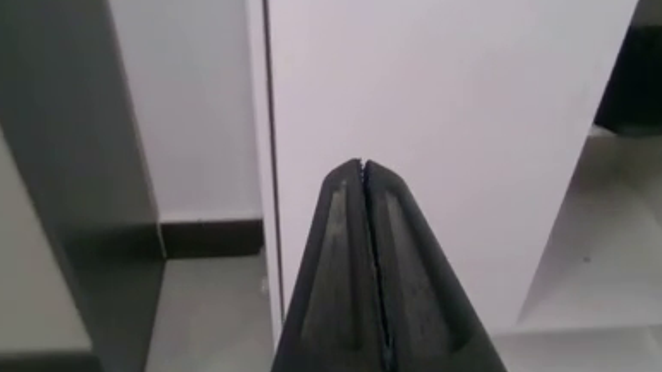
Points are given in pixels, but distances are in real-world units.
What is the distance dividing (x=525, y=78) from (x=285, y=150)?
17.1cm

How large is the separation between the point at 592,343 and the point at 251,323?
0.413 m

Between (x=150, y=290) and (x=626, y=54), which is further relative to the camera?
(x=150, y=290)

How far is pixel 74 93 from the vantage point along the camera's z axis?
0.490m

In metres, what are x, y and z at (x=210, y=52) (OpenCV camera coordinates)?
(-0.136, -0.149, 0.637)

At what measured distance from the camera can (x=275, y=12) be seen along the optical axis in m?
0.342

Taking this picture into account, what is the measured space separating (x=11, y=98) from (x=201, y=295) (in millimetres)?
443

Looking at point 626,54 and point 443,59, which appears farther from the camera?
point 626,54

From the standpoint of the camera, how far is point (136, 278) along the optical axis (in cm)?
66.1

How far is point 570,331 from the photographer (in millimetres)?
590

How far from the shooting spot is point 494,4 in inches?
13.93

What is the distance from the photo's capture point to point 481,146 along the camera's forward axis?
423 mm

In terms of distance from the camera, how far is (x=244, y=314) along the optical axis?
748 mm

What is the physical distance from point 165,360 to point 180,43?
385 millimetres

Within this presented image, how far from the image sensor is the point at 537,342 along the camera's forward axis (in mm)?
647

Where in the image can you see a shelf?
(630, 146)

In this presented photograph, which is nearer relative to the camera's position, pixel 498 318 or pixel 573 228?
pixel 498 318

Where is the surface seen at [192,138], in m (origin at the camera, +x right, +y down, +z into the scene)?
(-0.172, -0.059, 0.703)
